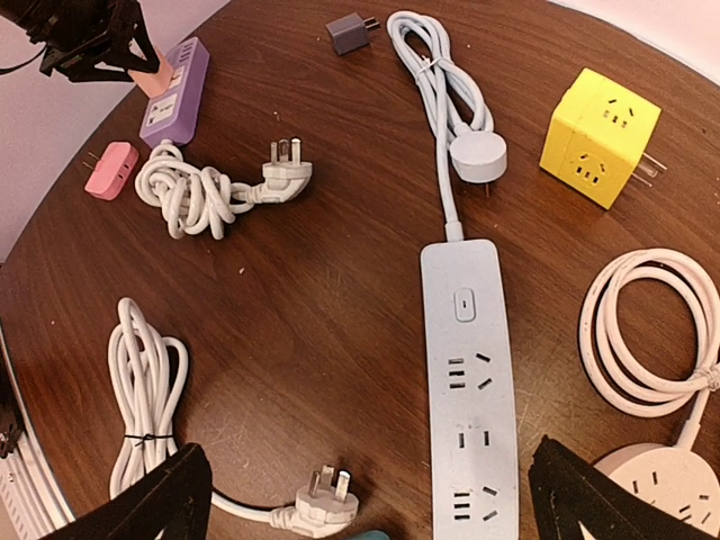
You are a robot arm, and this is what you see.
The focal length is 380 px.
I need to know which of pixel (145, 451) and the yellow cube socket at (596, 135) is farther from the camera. pixel (145, 451)
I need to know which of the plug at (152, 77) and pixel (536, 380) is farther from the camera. the plug at (152, 77)
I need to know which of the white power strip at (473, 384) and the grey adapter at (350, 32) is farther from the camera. the grey adapter
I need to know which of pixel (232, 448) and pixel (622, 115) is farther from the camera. pixel (232, 448)
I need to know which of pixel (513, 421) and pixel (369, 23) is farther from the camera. pixel (369, 23)
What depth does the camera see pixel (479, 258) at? 20.6 cm
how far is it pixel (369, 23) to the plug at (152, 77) 22.7 cm
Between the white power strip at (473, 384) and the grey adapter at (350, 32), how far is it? 31.5 cm
